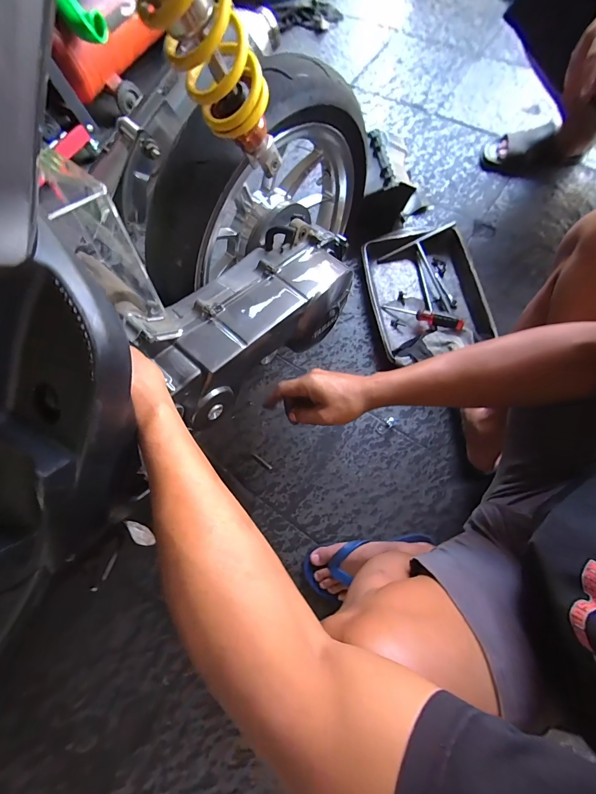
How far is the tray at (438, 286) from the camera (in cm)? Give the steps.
Edges: (405, 232), (444, 353)
Physical size ≈ 30.7 cm
Size in pixels = √((444 − 405)² + (353 − 232)²) = 127 px
Focal length ≈ 330 px
Depth = focal length × physical size ÷ size in pixels = 330 × 30.7 ÷ 127 = 79.8 cm
